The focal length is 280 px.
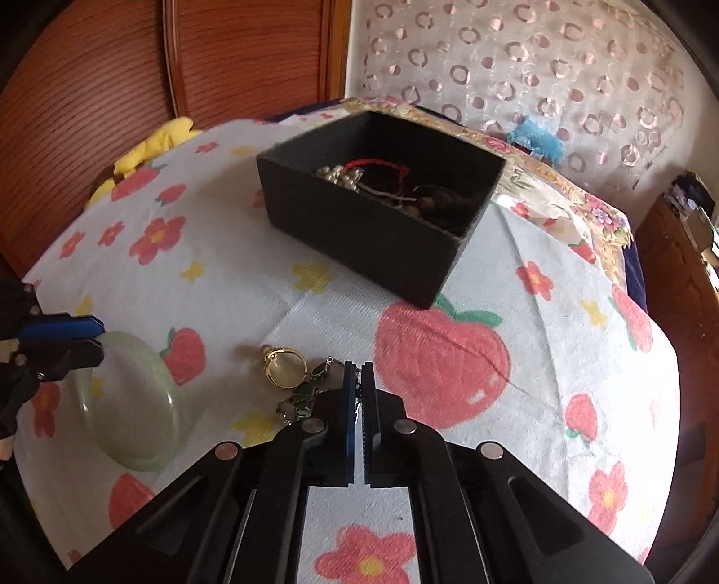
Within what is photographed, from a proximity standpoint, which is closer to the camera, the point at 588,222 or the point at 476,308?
the point at 476,308

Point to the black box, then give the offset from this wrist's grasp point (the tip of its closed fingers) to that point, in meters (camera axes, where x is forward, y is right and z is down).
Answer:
(360, 234), offset (0.010, 0.000, -0.072)

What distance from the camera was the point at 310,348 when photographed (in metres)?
0.138

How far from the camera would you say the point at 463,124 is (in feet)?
5.070

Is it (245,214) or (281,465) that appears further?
(245,214)

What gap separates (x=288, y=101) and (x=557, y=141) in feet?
5.310

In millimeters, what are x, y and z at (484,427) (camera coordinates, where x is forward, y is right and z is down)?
(118, 63, 62)

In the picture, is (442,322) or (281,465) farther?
(442,322)

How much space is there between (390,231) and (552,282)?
0.479 ft

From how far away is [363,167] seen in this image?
0.221 m

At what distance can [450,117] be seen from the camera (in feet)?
5.115

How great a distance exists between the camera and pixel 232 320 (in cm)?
14.3

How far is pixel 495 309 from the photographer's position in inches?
6.22

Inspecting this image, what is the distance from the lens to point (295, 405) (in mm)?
117

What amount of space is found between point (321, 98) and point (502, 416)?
1383 mm

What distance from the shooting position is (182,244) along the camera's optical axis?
0.569 ft

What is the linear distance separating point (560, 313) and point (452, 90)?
6.464 feet

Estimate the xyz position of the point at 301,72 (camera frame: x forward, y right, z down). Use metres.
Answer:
(0.832, -0.234, -0.957)
